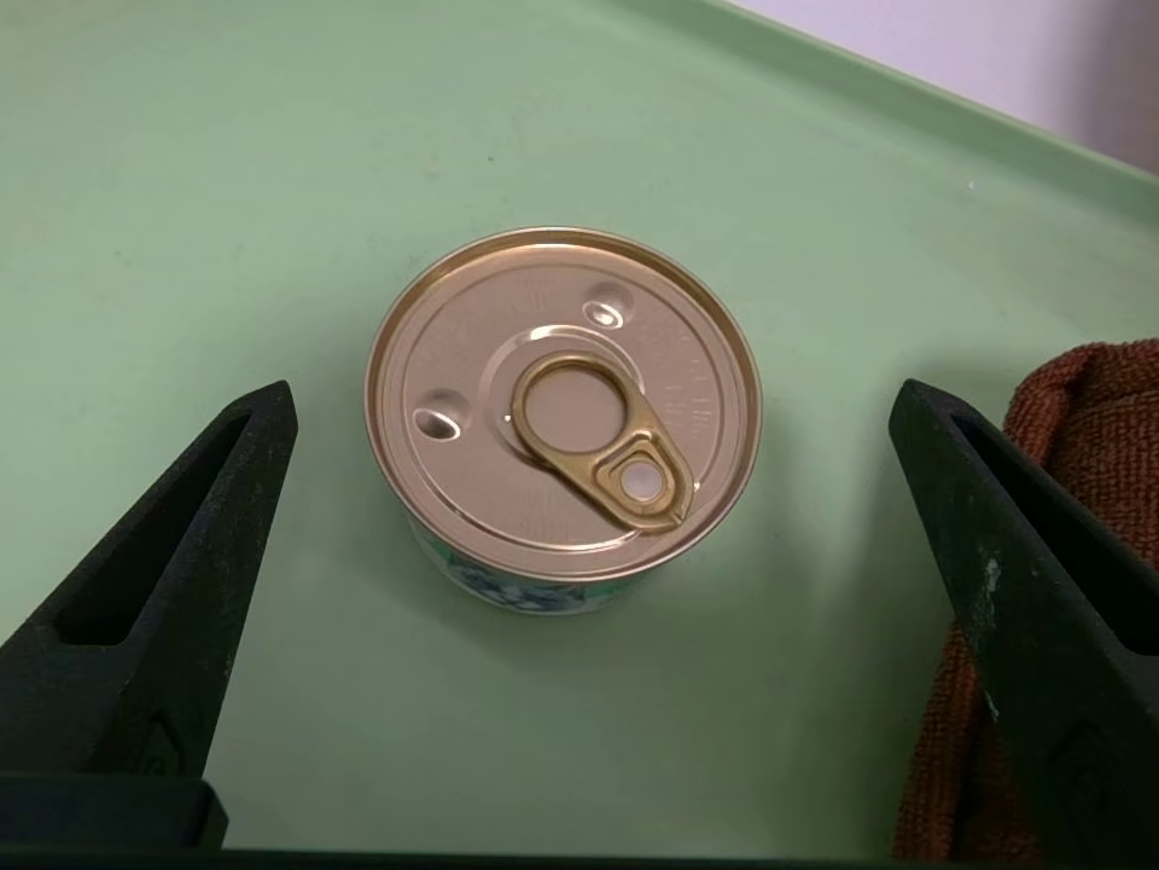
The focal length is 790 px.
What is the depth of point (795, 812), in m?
0.139
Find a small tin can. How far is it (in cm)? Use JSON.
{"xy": [568, 400], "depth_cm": 13.4}
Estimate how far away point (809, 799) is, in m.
0.140
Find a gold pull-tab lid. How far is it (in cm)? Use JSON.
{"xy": [632, 475], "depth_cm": 12.8}
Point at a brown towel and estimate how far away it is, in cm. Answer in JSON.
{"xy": [1152, 418], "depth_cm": 11.8}
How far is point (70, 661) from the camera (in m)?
0.068
